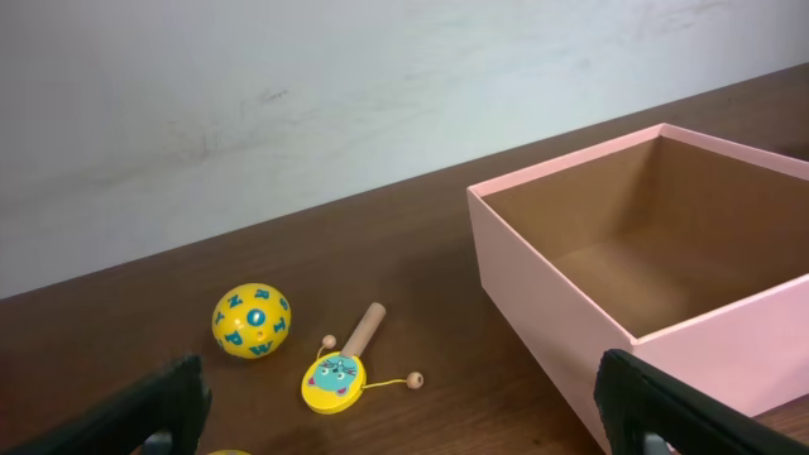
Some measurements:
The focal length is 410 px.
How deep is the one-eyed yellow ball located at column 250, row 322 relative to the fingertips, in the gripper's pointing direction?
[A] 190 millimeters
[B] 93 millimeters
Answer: A
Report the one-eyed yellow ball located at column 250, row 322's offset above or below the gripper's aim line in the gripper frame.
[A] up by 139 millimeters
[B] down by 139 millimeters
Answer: B
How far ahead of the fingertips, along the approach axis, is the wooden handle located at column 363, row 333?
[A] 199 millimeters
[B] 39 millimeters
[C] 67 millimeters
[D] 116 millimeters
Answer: A
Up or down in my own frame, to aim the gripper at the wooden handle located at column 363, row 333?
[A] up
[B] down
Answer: B
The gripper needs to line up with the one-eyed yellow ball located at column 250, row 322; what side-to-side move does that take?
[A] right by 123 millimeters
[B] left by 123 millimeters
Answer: B
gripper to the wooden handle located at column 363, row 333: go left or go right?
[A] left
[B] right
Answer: A
